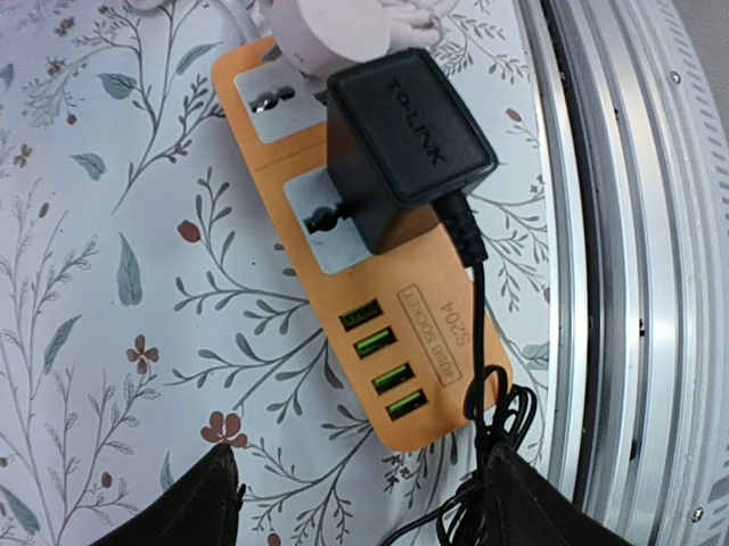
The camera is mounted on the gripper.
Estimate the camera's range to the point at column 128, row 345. It's about 138 mm away.
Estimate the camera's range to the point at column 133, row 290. It's about 142 mm away.
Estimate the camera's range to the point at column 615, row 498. It's about 140 mm away.
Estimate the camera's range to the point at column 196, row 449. It's about 134 mm away.
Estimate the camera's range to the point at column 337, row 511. It's about 133 mm away.
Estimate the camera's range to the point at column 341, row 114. It's about 77 mm away.
